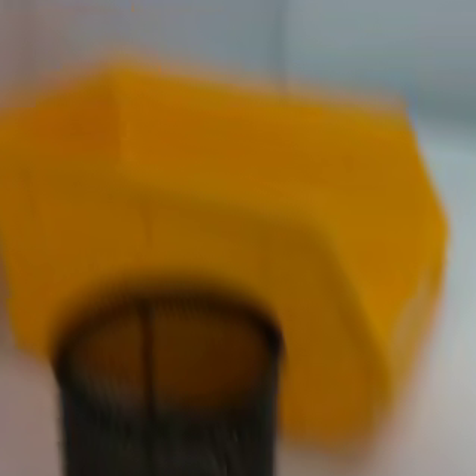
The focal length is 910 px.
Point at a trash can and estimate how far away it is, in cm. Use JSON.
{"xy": [167, 372], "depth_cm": 37.0}
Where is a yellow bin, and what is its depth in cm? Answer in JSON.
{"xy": [343, 220], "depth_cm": 52.4}
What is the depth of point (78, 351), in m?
0.332
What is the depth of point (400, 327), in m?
0.438
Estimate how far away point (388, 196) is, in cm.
51.1
